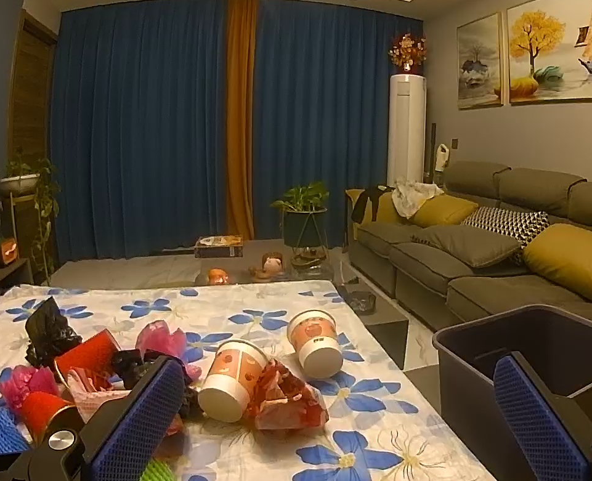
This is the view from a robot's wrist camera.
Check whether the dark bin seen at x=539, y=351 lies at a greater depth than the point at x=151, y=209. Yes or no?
No.

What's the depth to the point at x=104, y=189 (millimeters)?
3231mm.

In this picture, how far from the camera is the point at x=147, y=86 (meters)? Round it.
3.12m.

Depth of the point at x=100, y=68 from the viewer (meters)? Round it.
2.97m.

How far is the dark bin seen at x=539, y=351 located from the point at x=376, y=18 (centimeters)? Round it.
377cm.

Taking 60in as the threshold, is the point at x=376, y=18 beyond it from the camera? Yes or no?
Yes.

